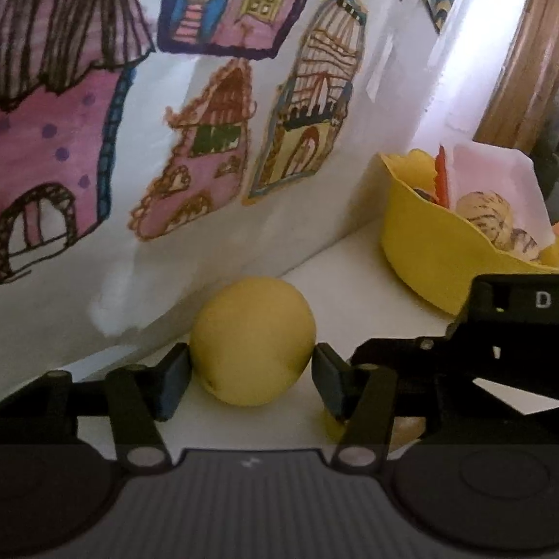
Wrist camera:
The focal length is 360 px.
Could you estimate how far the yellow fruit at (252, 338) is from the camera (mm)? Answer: 131 mm.
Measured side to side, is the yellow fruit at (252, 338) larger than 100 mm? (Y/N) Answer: N
